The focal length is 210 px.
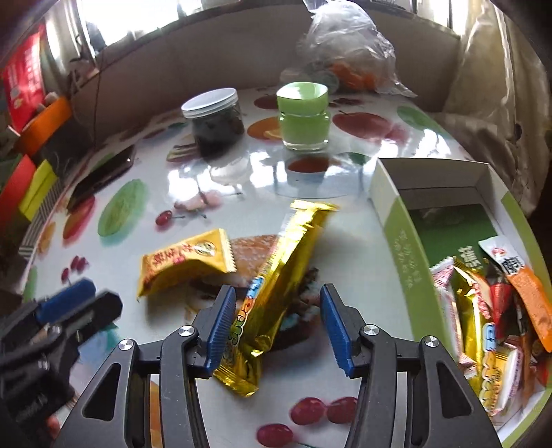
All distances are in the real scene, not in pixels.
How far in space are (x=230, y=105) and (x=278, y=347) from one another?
236mm

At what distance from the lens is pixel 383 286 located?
121 millimetres

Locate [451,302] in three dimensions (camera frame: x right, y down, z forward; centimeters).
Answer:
(9.6, 3.7, 8.2)

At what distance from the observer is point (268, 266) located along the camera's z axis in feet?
0.38

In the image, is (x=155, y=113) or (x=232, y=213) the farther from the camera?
(x=155, y=113)

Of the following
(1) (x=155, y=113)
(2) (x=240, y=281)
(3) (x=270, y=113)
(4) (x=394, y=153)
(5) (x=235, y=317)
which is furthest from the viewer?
(1) (x=155, y=113)

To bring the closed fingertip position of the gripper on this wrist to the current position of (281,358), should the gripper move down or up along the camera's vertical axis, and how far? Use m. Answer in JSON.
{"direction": "down", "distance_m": 0.034}

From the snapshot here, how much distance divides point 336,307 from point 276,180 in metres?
0.13

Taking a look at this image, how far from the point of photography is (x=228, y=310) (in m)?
0.10

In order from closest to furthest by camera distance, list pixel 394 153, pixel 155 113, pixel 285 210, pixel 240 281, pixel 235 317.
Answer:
pixel 235 317, pixel 240 281, pixel 285 210, pixel 394 153, pixel 155 113

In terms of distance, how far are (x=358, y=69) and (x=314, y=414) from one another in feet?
1.42

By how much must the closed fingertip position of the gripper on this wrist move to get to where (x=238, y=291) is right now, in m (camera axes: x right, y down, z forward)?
(-0.025, 0.000, 0.004)

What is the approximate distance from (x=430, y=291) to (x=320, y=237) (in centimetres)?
8.4

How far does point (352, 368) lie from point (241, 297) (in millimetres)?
85

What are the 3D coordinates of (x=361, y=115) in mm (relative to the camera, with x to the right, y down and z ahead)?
(121, -168, 248)

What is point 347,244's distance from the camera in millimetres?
142

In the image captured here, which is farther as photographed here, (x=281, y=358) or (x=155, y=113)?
(x=155, y=113)

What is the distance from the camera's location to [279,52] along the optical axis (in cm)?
33.0

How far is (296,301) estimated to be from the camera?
12.4 centimetres

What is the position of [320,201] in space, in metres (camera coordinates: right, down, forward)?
(0.036, -0.027, 0.167)

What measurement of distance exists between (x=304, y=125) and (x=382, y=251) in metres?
0.13

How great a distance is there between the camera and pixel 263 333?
10.6 cm

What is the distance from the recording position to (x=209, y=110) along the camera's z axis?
19.4cm

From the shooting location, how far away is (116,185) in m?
0.24

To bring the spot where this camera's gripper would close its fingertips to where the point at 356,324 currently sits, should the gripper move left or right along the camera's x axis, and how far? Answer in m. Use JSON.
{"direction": "right", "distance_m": 0.033}

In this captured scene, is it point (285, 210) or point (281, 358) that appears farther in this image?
point (285, 210)

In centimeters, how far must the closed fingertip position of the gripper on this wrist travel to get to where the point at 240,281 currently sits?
2.6
